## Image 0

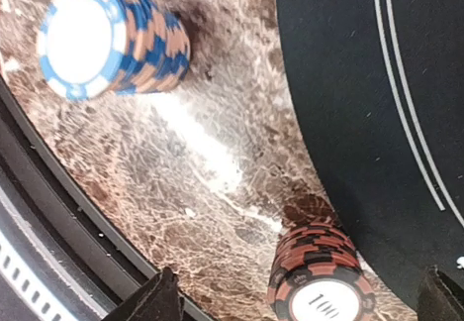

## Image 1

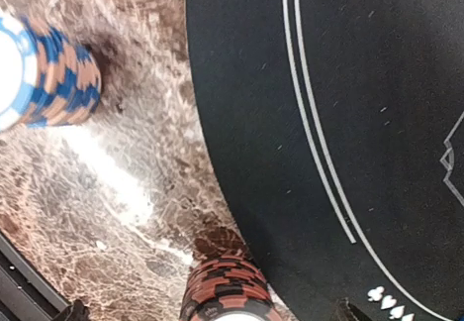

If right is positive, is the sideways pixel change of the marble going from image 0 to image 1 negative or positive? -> negative
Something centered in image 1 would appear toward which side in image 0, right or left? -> right
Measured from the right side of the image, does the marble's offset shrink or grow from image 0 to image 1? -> grow
